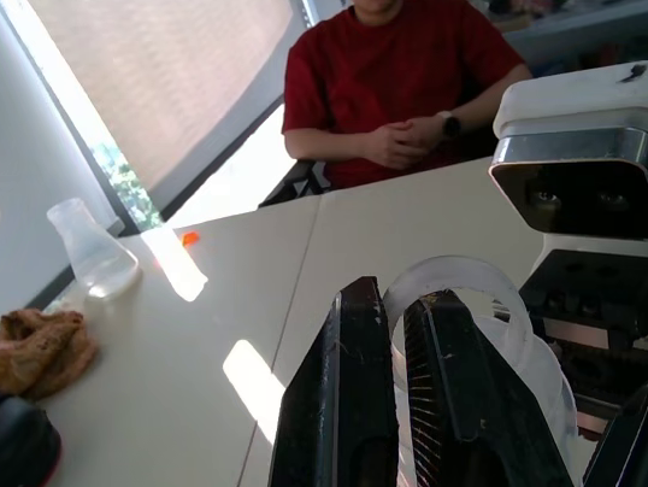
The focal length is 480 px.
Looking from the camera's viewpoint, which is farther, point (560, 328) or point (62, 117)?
point (62, 117)

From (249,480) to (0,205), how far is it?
29.65 inches

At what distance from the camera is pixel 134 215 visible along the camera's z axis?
3.660 ft

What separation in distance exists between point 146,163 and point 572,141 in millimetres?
1165

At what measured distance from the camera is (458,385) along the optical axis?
0.210ft

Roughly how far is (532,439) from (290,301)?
1.554 feet

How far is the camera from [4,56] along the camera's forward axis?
0.892 metres

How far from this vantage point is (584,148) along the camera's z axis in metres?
0.115

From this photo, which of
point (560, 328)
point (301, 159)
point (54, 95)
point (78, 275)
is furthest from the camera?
point (301, 159)

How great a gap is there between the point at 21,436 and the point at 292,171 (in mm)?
900

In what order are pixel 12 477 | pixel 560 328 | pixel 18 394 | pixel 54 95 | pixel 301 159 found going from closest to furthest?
pixel 560 328 < pixel 12 477 < pixel 18 394 < pixel 54 95 < pixel 301 159

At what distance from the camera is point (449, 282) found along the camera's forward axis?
0.271 feet

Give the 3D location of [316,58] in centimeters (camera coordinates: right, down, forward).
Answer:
(-1.8, -45.1, 117.1)

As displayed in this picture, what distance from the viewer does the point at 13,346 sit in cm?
50.4

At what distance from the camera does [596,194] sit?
12.1 cm

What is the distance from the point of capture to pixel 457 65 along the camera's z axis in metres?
1.108

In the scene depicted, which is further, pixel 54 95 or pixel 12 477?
pixel 54 95

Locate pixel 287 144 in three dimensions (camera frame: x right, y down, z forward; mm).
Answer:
(-91, -252, 1219)

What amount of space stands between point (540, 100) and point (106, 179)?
108.1 centimetres

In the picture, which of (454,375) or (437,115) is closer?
(454,375)

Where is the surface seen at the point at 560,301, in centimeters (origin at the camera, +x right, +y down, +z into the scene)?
(7.1, 1.7, 13.8)

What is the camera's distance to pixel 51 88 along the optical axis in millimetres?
962

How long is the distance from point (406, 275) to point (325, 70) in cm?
115.9
